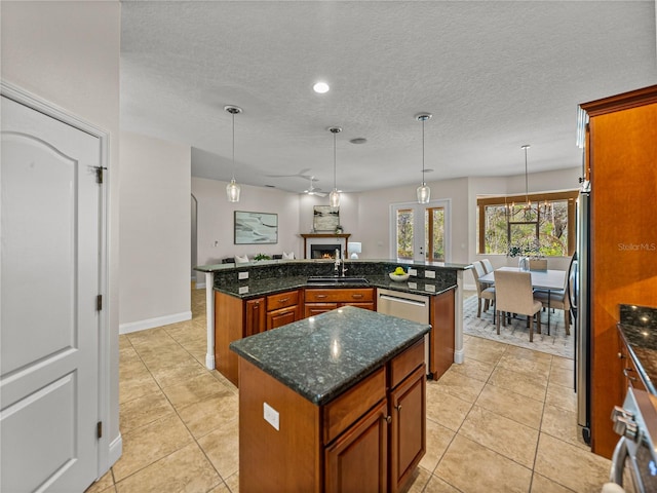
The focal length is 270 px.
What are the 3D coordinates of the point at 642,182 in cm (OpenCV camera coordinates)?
(180, -37, 154)

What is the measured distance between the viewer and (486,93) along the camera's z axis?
263 centimetres

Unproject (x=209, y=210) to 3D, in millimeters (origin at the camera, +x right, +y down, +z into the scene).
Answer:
(-3120, -959, 7055)

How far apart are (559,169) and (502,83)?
15.9ft

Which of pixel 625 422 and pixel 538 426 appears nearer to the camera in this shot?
pixel 625 422

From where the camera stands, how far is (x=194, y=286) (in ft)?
25.0

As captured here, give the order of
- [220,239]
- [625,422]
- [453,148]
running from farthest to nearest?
[220,239], [453,148], [625,422]

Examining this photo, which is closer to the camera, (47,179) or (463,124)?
(47,179)

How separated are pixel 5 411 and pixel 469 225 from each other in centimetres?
740

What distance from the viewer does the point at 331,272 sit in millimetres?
3672

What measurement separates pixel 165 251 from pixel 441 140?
4.44 m

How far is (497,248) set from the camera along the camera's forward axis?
6.62 meters

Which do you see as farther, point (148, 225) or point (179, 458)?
point (148, 225)

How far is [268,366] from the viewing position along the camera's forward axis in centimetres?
110

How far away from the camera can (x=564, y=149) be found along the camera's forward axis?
14.4 ft

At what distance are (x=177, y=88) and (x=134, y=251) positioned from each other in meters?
2.36

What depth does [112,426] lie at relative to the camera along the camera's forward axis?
66.4 inches

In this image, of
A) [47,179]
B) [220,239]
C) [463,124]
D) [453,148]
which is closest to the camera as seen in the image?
[47,179]

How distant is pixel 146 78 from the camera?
93.4 inches

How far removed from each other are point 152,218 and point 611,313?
492 cm

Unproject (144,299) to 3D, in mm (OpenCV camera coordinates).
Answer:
(-2681, 769, 3900)

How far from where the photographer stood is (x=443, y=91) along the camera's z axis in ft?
8.52

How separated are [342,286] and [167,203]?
9.74ft
